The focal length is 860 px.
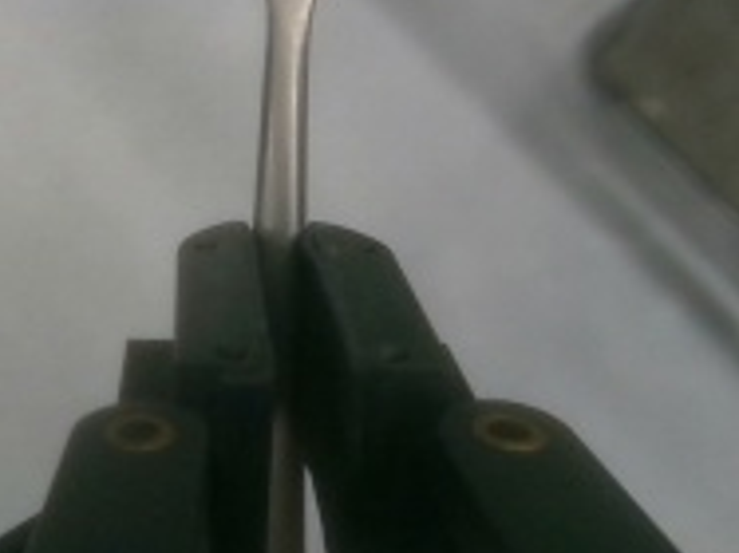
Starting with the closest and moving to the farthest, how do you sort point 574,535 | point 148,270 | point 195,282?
point 574,535
point 195,282
point 148,270

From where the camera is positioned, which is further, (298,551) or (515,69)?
(515,69)

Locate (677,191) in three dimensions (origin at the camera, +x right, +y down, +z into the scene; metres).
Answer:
(0.063, -0.018, 0.195)

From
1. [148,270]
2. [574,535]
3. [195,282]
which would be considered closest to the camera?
[574,535]

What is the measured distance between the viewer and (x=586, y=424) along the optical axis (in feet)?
0.632

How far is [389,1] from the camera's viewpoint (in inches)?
7.36

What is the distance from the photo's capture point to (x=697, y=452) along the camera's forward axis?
196 millimetres

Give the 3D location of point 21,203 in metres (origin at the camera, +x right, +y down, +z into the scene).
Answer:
(-0.075, -0.016, 0.175)

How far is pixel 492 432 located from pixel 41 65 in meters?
0.141

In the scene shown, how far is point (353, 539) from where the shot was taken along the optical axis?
78 mm

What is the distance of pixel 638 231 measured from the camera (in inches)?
7.64

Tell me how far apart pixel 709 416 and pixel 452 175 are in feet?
0.238

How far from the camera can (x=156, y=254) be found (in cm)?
17.9

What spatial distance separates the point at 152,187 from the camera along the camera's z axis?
179 mm

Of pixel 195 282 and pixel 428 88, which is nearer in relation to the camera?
pixel 195 282

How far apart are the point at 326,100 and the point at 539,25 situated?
48mm

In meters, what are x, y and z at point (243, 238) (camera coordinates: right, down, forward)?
(-0.014, -0.004, 0.092)

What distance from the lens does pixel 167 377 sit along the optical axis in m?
0.082

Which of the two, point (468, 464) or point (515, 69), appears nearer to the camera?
point (468, 464)

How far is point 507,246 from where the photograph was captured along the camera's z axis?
19.0 centimetres

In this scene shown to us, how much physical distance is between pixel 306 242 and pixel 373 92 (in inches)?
3.88

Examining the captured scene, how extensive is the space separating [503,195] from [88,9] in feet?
0.321

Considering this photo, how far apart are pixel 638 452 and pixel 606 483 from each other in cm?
13.2
